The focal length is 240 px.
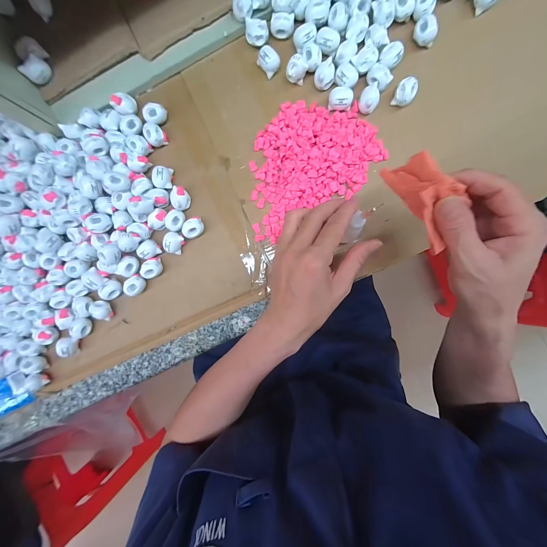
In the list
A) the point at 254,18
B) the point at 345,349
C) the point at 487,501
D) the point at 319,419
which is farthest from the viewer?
the point at 345,349

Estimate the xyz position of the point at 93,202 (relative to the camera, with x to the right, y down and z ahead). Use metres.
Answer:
(-0.211, -0.083, 0.280)

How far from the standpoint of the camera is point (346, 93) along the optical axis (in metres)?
0.263

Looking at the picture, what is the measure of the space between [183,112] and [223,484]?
1.261 feet

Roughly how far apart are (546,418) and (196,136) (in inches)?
64.61

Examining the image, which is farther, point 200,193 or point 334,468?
point 200,193

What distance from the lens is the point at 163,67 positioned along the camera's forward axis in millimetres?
281

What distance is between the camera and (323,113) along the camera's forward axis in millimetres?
274

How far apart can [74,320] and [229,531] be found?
0.920ft

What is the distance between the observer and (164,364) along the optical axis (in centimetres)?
31.4

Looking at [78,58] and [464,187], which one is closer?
[464,187]

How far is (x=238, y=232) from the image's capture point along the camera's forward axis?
29.4cm

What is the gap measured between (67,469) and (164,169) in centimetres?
132.6

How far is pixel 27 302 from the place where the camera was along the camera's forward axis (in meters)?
0.296

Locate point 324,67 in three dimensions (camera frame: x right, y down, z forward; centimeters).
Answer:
(5.6, -22.6, 26.2)

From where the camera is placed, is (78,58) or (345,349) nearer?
(78,58)

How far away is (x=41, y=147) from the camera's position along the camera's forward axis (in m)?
0.280

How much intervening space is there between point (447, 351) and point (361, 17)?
1.253 feet

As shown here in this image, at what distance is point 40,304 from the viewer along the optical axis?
294 millimetres

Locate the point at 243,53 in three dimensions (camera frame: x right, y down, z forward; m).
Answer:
(-0.035, -0.259, 0.281)

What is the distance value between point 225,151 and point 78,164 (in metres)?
0.173

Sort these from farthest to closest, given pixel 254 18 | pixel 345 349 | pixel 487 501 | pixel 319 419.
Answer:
1. pixel 345 349
2. pixel 254 18
3. pixel 319 419
4. pixel 487 501

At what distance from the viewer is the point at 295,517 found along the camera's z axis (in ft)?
0.522
